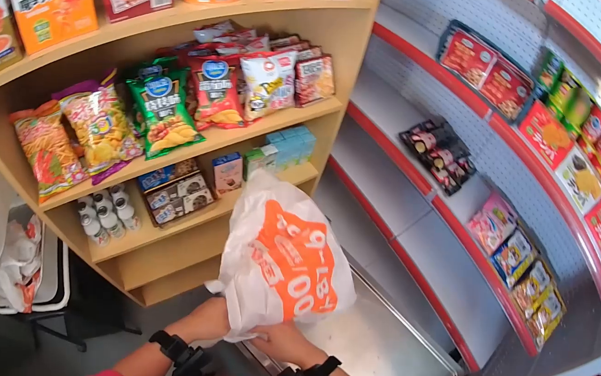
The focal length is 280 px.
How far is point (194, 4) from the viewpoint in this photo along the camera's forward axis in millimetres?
365

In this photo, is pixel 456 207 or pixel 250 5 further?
pixel 456 207

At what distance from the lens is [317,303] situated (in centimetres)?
45.5

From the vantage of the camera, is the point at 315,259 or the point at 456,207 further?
the point at 456,207

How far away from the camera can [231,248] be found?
0.49 metres

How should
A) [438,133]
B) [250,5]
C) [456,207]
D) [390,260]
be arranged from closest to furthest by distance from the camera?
[250,5] < [456,207] < [438,133] < [390,260]

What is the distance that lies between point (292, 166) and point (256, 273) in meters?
0.65

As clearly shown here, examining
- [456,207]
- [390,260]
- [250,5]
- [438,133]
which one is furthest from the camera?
[390,260]

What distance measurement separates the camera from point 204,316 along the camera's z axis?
387 mm

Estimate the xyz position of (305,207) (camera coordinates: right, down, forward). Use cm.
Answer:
(1.0, 3.7, 53.3)

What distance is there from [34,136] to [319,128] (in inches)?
32.02

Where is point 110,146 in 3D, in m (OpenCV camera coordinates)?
(-0.374, -0.080, 0.467)

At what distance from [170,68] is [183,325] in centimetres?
58.1

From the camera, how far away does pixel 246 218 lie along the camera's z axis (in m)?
0.52

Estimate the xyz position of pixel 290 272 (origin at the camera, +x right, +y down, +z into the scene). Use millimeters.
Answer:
(-13, 133, 435)

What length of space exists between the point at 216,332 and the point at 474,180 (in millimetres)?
937

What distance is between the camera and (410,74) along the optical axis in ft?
3.47

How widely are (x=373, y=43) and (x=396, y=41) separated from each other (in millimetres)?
465

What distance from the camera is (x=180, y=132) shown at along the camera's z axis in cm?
54.8

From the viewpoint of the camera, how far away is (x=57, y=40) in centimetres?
25.1

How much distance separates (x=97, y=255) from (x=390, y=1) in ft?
4.60

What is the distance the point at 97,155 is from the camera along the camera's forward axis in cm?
45.9

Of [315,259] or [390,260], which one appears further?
[390,260]
